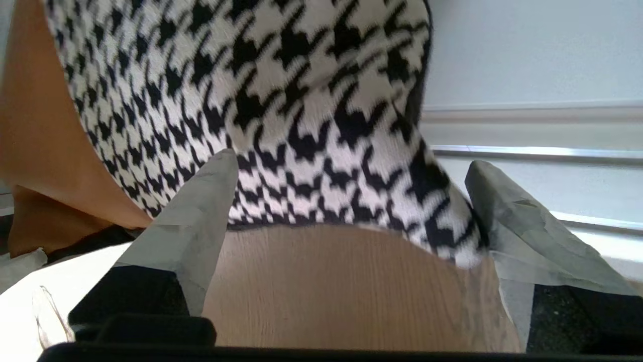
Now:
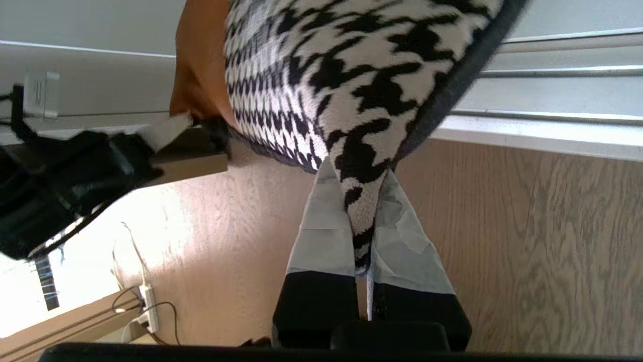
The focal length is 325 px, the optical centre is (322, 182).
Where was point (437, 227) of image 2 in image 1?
[362, 313]
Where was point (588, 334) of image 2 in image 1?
out of view
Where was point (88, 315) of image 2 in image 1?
out of view
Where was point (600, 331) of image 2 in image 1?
out of view
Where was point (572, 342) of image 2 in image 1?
out of view
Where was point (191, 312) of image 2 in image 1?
out of view
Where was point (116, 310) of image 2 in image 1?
out of view
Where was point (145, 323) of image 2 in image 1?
out of view
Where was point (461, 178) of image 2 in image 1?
[383, 257]
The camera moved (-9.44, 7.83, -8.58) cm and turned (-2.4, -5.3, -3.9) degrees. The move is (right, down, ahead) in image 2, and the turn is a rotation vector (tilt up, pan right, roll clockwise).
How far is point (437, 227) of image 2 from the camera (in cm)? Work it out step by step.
In image 1: (362, 313)
Lens distortion: small
Without the rotation = (362, 313) rotated by (2.4, 5.3, 3.9) degrees = (383, 303)
Parallax in y = 303 - 227 = 76 px
Pixels from centre = 303 - 182 = 121 px
Depth = (focal length * move down - pixels from centre * move ahead) / parallax = (325 * 7.83 - 121 * (-8.58)) / 76 = (2544.75 - (-1038.18)) / 76 = 3582.93 / 76 = 47.1 cm
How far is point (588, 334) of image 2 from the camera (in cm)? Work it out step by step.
In image 1: out of view, so can't triangulate
Depth by eye ~ 37.7 cm
